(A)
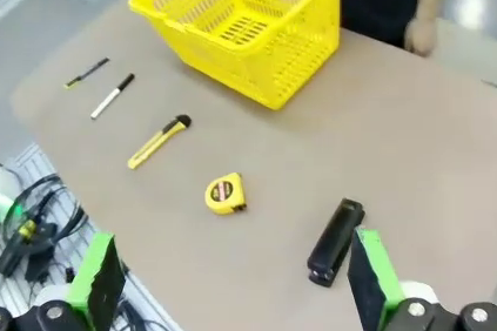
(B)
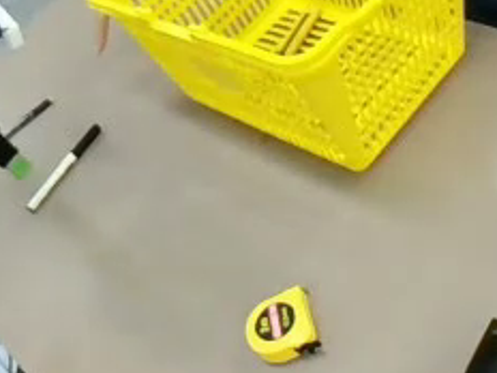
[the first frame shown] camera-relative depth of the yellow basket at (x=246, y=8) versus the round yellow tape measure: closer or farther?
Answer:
Farther
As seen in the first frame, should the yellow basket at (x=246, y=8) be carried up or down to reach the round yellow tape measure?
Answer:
Down
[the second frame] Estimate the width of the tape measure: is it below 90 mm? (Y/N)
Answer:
Y
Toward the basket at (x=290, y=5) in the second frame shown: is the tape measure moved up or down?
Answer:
Up
